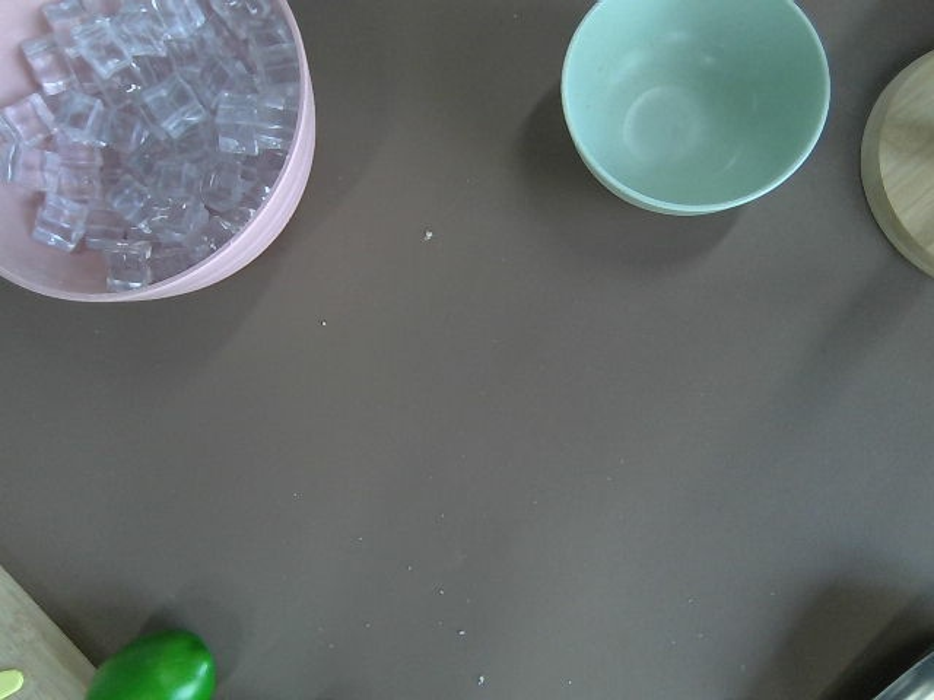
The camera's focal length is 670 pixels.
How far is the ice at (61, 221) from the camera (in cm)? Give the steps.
True size ≈ 2.8 cm
Edge pixels: (53, 247), (69, 200)
Apparent size = √((69 - 53)² + (247 - 200)²) = 50 px
Distance from the camera = focal length · true size / apparent size = 670 · 2.8 / 50 = 37.5 cm
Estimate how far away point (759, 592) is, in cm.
36.9
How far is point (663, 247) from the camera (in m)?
0.40
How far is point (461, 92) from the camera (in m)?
0.42
